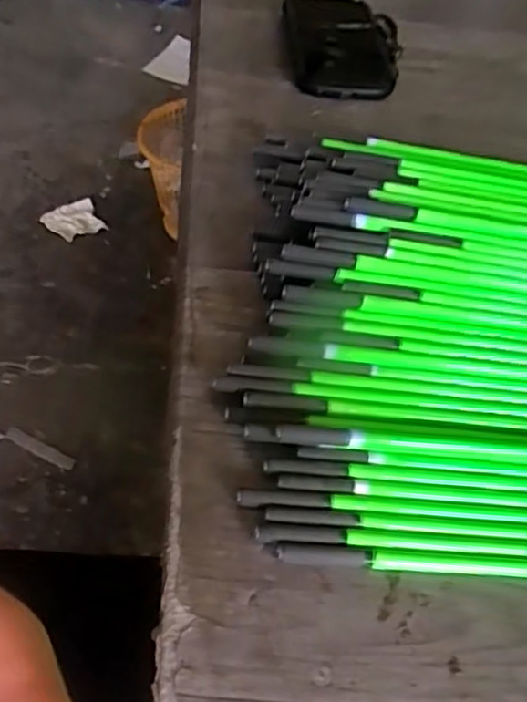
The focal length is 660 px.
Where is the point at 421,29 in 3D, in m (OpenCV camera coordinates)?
(0.143, -0.302, 0.679)

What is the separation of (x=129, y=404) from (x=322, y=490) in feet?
3.42

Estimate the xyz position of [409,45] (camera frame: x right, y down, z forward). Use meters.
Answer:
(0.127, -0.277, 0.651)

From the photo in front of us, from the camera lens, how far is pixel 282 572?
0.29 m

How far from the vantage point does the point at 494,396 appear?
370mm

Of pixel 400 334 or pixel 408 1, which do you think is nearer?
pixel 400 334

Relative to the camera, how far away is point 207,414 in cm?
34.3

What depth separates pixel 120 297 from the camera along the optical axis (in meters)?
1.43

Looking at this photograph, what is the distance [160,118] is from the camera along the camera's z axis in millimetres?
1539

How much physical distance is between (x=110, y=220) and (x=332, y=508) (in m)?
1.43

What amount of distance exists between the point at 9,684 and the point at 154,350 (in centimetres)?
128.3

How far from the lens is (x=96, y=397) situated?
1312 mm

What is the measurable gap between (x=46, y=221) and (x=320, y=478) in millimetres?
1420

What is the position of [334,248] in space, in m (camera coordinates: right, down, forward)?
(0.037, -0.057, 0.393)

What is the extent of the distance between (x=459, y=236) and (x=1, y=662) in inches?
14.17

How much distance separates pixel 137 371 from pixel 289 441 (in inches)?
41.87

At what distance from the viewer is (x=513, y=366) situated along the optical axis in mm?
382

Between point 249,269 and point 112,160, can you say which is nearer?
point 249,269

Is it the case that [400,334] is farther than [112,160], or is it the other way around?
[112,160]

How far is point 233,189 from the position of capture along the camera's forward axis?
0.48 m

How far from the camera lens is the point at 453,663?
283mm

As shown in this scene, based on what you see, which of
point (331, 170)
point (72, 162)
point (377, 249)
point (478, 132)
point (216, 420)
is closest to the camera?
point (216, 420)

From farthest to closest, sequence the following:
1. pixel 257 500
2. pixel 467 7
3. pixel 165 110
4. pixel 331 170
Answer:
pixel 165 110
pixel 467 7
pixel 331 170
pixel 257 500
